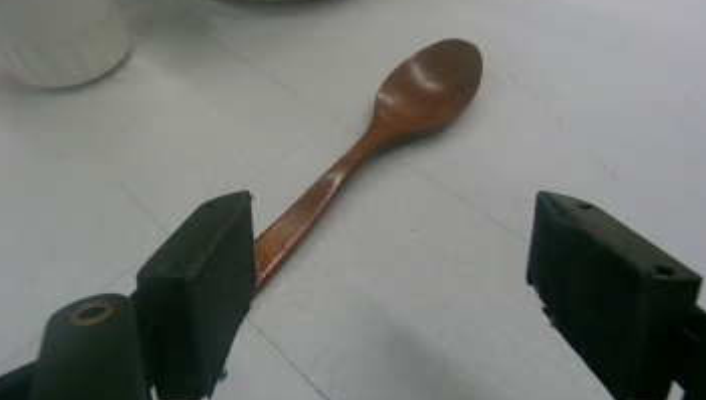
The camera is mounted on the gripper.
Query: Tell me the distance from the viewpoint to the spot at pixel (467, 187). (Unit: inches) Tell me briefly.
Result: In camera coordinates, the spot at pixel (467, 187) has a depth of 7.3in.
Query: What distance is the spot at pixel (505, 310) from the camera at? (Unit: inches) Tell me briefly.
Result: The z-distance from the camera to the spot at pixel (505, 310) is 6.1in.
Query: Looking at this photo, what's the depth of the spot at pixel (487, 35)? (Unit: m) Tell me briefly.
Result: The spot at pixel (487, 35) lies at roughly 0.252m from the camera.
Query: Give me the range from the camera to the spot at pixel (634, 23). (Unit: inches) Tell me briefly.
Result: The range from the camera to the spot at pixel (634, 23) is 10.2in.
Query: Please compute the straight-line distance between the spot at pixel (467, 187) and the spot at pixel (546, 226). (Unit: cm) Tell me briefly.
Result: The distance separating the spot at pixel (467, 187) and the spot at pixel (546, 226) is roughly 9.7cm.
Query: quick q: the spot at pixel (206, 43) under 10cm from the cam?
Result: no
